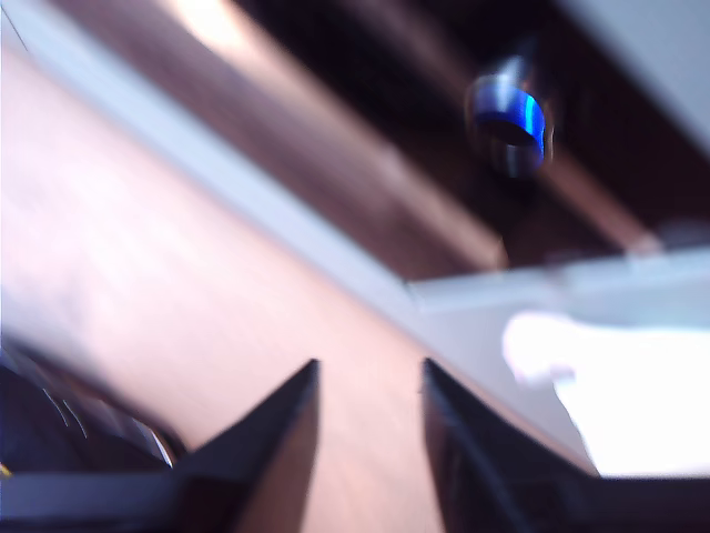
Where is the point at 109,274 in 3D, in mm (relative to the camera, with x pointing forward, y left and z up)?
(596, 296, -10)

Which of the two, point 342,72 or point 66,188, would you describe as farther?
point 66,188

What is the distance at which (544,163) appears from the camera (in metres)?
0.30

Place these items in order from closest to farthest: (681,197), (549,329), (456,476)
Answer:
(456,476)
(681,197)
(549,329)

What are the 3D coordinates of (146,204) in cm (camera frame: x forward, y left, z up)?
(57.8, 24.5, 7.0)

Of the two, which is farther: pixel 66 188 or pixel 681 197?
pixel 66 188

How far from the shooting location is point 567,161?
0.29 metres

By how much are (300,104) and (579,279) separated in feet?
0.77

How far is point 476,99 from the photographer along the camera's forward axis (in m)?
0.27

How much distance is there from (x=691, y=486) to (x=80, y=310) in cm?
66.5

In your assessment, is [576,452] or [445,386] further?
[576,452]

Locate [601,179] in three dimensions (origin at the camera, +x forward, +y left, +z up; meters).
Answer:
(0.287, -0.136, 0.049)

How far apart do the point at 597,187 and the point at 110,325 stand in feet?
1.82

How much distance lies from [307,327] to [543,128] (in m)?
0.41

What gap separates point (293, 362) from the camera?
0.62 meters

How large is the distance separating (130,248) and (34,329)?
0.16 metres

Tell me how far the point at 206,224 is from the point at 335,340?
0.669 feet

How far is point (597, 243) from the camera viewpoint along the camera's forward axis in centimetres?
33.4

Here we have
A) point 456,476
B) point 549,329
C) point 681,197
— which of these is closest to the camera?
point 456,476

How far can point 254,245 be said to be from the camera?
0.59 metres

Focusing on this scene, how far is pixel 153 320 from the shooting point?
1.999 ft

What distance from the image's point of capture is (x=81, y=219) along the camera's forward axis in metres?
0.58

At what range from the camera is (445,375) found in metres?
0.12
